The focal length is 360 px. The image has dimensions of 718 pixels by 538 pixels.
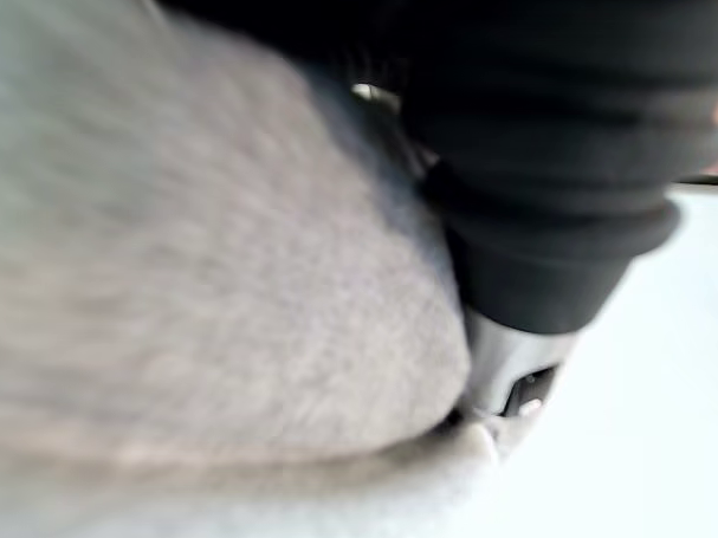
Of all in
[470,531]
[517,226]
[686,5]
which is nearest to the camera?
[686,5]

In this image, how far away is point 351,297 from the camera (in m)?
0.071

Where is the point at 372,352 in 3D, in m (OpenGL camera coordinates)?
(0.003, -0.018, -0.076)

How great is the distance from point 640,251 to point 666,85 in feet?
0.087

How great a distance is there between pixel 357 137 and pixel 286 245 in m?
0.024

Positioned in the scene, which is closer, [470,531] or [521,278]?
[521,278]

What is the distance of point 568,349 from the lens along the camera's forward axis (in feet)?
0.267

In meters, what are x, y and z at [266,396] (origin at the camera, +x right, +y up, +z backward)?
(-0.017, -0.024, -0.067)

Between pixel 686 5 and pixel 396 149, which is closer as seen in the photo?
pixel 686 5

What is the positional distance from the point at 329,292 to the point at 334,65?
4.1 centimetres

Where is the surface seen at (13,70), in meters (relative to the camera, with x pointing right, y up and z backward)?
(-0.040, 0.023, -0.043)

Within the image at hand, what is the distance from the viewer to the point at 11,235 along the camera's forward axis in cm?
4.4

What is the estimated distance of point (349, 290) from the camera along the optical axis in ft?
0.232

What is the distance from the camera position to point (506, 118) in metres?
0.053

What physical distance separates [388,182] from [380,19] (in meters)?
0.026

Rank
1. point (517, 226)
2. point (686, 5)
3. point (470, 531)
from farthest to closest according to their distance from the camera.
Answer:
1. point (470, 531)
2. point (517, 226)
3. point (686, 5)

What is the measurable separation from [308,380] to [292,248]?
2.6 centimetres

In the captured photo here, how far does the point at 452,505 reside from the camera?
8.7 centimetres

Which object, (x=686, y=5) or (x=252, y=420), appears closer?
(x=686, y=5)

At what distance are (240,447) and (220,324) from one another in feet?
0.077

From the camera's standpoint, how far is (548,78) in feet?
0.162

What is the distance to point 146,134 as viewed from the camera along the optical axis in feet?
0.164

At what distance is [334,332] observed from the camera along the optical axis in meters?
0.070
